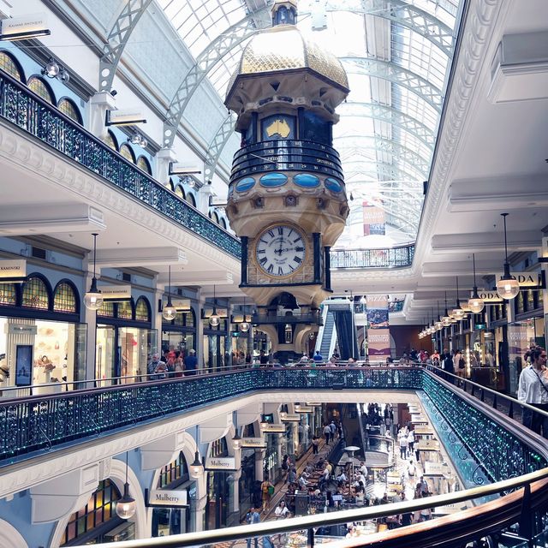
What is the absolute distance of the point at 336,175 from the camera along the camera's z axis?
485 inches

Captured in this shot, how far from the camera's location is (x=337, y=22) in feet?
80.3

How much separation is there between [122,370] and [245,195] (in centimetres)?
830

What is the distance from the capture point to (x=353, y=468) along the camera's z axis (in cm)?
2938

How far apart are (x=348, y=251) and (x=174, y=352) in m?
10.4

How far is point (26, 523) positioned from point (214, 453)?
13.0 meters

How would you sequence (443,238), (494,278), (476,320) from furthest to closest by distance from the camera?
(476,320), (494,278), (443,238)

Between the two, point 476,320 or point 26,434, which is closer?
point 26,434

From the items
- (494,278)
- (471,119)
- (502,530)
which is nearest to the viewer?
(502,530)

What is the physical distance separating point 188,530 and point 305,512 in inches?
171

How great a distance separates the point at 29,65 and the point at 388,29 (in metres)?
15.2

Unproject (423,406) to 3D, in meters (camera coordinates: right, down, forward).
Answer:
(4.36, 3.86, 17.98)

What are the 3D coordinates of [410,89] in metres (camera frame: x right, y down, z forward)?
(4.98, -6.73, 22.50)

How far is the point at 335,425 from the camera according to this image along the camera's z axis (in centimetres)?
4106

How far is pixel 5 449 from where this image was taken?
7793mm

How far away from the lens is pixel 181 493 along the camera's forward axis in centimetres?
1510

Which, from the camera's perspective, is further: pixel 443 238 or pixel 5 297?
pixel 443 238

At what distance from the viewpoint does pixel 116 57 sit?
15070 millimetres

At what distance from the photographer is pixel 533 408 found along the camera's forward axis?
532cm

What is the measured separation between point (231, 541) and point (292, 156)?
394 inches

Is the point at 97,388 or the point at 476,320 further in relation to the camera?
the point at 476,320

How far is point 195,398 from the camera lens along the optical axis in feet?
49.6

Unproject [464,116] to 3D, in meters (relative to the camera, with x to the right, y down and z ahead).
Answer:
(2.36, -1.95, 7.64)
